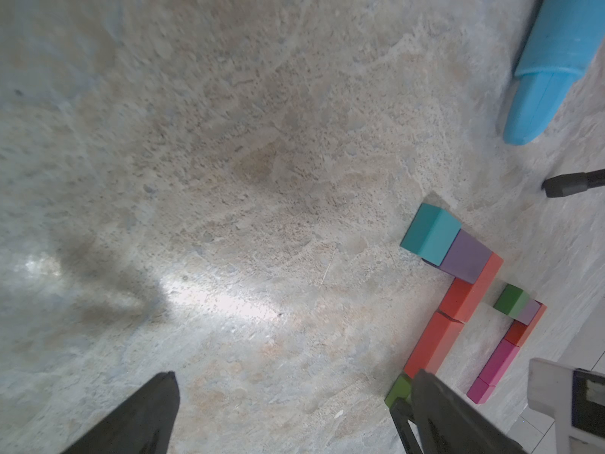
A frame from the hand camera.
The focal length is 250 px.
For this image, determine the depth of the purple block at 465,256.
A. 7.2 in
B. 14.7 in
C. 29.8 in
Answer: A
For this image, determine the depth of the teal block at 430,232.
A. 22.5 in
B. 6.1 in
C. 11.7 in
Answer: B
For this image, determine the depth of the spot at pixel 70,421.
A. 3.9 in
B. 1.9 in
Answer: A
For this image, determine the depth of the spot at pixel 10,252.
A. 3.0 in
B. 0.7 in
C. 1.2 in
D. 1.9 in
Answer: A
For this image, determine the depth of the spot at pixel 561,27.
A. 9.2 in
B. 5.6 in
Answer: B
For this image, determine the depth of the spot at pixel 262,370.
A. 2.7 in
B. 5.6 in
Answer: B
